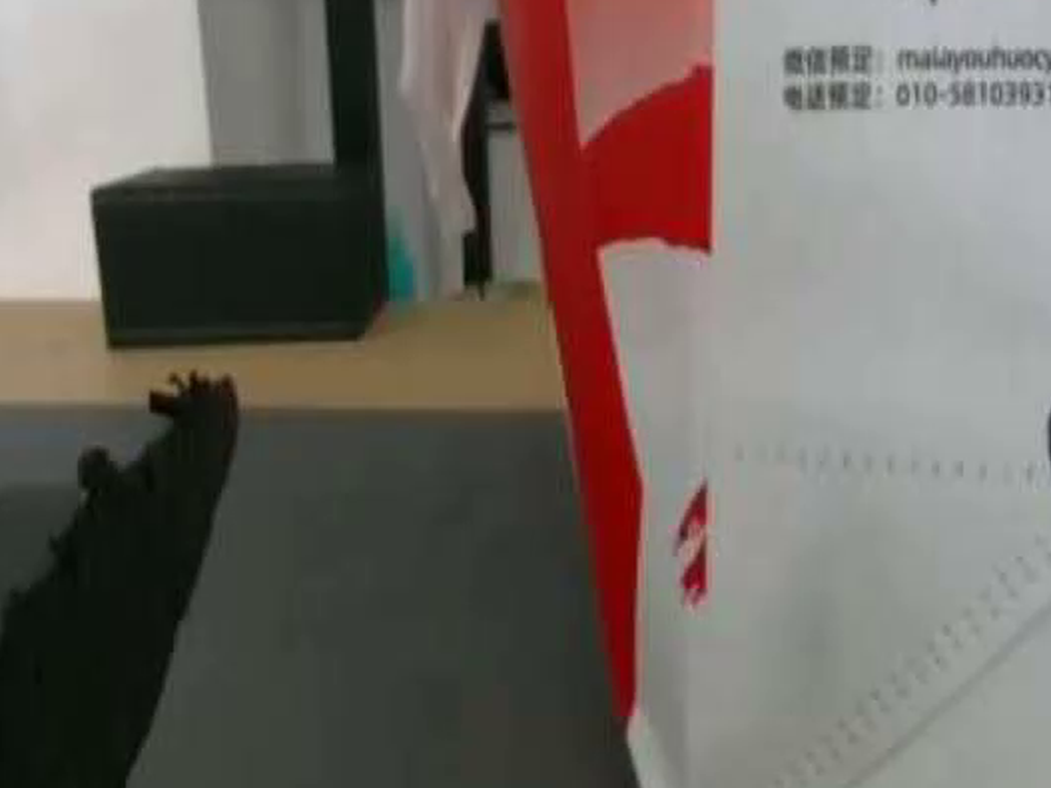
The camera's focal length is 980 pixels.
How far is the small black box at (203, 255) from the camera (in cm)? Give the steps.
Physical size ≈ 21.3 cm
Opposite edges: (98, 259), (383, 249)
Size in pixels = √((383 - 98)² + (259 - 249)²) = 285 px
Distance = focal length × physical size / size in pixels = 980 × 21.3 / 285 = 73.2 cm
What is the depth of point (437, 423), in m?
0.583
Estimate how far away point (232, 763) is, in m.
0.318
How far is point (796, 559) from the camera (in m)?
0.229
